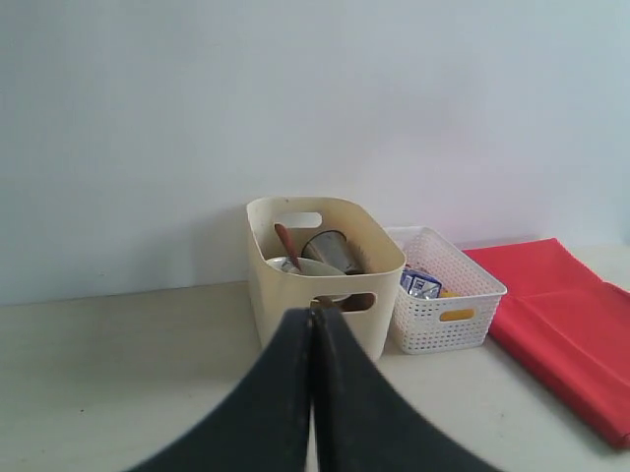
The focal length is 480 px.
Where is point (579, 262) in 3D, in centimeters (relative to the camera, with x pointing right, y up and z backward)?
(46.4, -8.4, -85.4)

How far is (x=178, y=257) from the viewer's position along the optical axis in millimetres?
707

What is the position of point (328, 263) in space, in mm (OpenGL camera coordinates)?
(20, -66, -656)

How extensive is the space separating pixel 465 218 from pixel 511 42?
0.962 ft

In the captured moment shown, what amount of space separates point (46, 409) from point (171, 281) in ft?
0.807

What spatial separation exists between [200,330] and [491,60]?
1.892 ft

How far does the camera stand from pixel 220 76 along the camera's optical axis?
0.618 metres

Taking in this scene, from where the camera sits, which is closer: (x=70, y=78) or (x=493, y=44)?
(x=70, y=78)

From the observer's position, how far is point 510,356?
64.1 centimetres

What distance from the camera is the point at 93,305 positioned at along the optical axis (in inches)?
26.89

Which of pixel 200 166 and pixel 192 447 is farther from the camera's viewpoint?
pixel 200 166

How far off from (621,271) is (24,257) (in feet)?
3.188

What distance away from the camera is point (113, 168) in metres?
0.626

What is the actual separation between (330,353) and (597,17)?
0.870m

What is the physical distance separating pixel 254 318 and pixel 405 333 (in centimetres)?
20.8

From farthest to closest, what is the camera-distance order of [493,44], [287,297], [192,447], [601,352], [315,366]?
[493,44] → [601,352] → [287,297] → [315,366] → [192,447]

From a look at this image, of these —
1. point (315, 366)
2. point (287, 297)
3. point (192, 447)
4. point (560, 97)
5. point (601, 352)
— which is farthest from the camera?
point (560, 97)

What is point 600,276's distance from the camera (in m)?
0.866

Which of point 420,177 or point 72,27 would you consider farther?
point 420,177

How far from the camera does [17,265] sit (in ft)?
2.094

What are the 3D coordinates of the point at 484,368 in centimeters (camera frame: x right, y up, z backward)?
(21.7, -19.5, -61.7)

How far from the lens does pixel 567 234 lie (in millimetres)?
956

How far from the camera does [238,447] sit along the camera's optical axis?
0.205 feet
